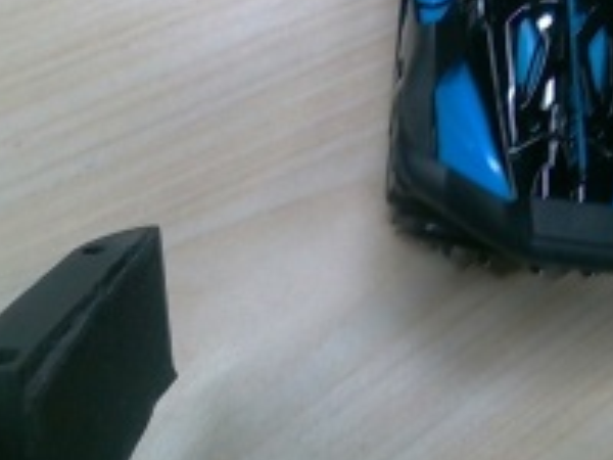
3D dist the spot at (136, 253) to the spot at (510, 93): 8 cm
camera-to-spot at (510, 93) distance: 13 cm
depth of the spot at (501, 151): 13 cm
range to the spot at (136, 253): 9 cm
